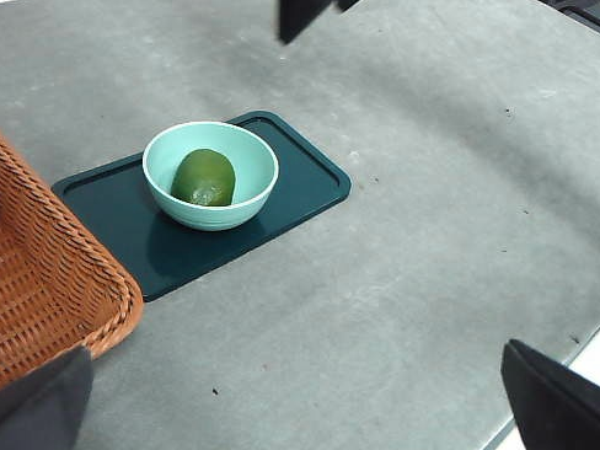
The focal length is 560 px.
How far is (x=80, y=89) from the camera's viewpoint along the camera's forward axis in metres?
0.645

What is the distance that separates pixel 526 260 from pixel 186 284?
0.334m

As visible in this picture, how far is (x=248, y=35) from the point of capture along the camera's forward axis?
0.787m

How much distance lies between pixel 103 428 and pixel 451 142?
49.6cm

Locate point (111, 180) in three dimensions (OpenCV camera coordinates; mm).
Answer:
(-184, -44, 547)

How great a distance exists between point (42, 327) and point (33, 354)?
23 mm

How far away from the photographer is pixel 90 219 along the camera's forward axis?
1.669 ft

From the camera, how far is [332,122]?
67.3 centimetres

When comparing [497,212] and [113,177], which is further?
[497,212]

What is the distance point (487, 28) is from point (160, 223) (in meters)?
0.665

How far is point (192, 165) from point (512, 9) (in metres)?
0.732

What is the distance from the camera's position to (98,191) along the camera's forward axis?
1.756 ft

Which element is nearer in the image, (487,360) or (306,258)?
(487,360)

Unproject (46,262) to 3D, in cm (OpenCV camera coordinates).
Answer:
(-20.1, 3.0, 44.3)

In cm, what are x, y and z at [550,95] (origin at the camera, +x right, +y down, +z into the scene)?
(35.2, -18.3, 79.0)

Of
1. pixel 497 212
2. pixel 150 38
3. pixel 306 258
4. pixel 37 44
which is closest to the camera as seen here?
pixel 306 258

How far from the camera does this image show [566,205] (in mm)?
626

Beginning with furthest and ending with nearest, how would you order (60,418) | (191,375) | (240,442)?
(191,375), (240,442), (60,418)

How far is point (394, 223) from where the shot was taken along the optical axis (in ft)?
1.861

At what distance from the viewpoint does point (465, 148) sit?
0.675 metres

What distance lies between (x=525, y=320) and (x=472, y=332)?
2.24 inches

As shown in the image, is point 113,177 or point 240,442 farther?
point 113,177

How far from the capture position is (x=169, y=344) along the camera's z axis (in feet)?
1.431
